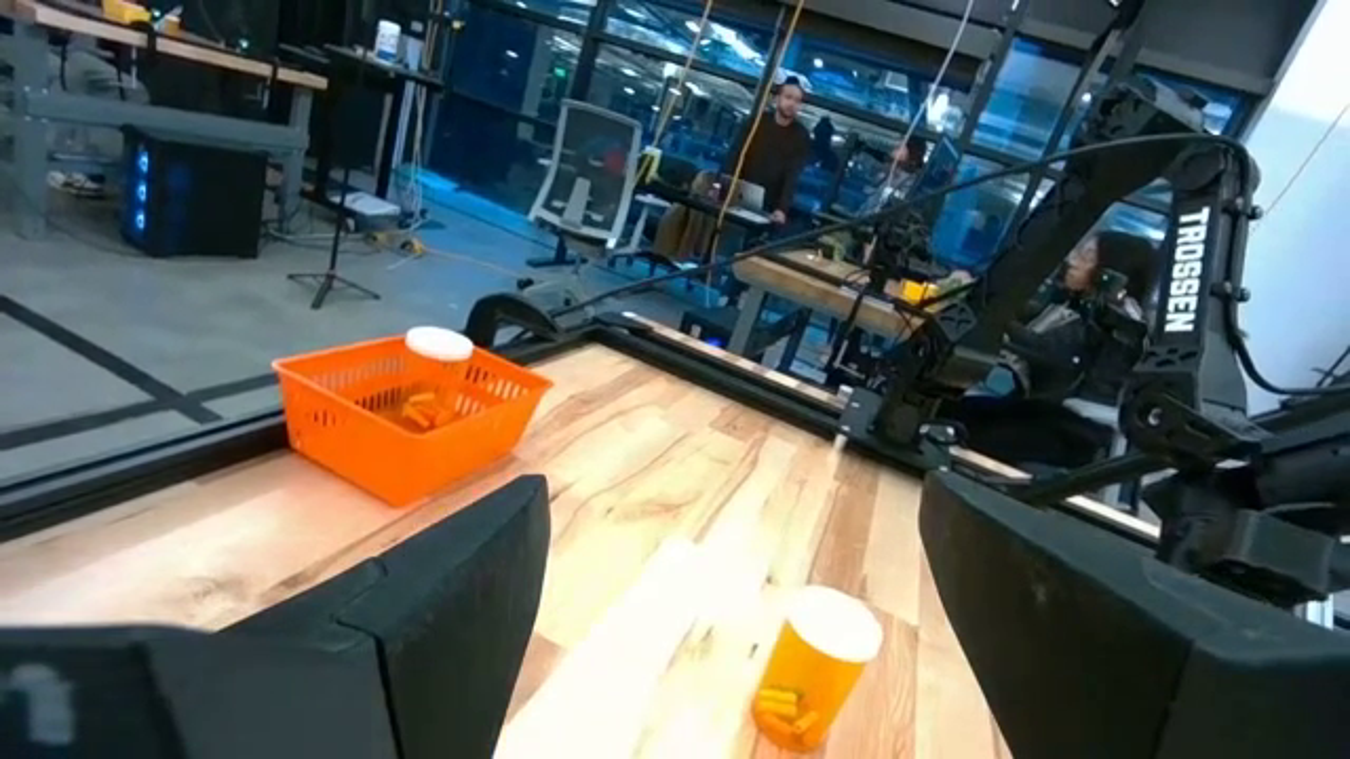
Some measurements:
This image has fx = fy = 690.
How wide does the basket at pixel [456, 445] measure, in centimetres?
15.7 centimetres

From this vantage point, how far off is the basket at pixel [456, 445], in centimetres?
40.8 centimetres

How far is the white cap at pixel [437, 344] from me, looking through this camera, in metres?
0.473 metres

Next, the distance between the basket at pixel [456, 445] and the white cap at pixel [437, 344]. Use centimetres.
9.8 centimetres

